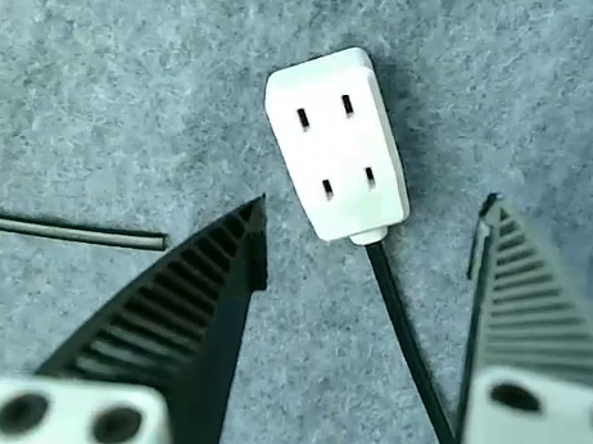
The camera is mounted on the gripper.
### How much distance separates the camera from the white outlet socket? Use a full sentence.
Measured from the camera, the white outlet socket is 151 mm away.

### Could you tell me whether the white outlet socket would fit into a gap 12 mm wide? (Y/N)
N

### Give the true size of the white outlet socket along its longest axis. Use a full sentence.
The estimated length of the white outlet socket is 57 mm.

